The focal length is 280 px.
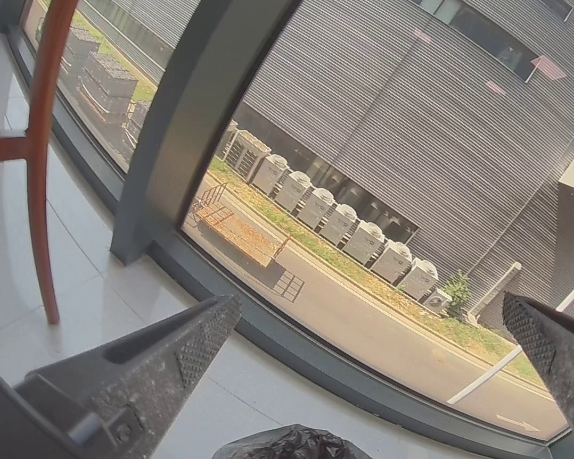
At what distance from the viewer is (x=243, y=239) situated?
719 mm

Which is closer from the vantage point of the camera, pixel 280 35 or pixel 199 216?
pixel 280 35

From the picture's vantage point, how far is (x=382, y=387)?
66.5cm

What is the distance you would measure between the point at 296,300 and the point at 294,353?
0.436 ft

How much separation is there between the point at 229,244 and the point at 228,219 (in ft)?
0.215

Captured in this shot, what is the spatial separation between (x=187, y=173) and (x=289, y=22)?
401 mm

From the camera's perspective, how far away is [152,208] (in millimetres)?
605

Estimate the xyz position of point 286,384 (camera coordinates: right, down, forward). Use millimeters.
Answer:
(-16, 363, 638)

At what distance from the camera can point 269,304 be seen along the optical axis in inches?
28.92

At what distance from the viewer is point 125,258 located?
0.649 meters

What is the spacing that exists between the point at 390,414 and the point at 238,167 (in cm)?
71.8

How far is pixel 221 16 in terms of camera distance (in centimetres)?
36.0

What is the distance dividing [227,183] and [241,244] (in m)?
0.158

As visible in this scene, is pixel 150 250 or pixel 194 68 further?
pixel 150 250

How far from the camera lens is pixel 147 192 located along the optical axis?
55.0 centimetres

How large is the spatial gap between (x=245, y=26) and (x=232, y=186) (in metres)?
0.366

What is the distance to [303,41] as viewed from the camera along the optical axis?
489 mm

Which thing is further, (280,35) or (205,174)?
(205,174)

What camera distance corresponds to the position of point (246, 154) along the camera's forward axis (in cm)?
62.8

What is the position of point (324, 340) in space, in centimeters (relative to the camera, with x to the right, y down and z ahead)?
(8.6, 29.2, 72.1)

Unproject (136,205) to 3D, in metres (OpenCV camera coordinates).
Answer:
(-0.315, -0.039, 0.567)
